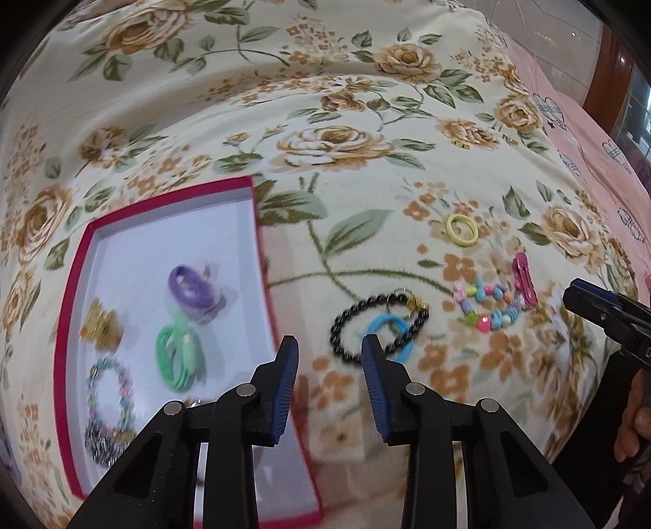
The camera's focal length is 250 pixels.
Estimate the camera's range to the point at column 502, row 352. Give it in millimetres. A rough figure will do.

151

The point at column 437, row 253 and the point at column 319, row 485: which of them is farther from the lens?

point at column 437, row 253

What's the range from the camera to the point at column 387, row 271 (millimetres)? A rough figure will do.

204

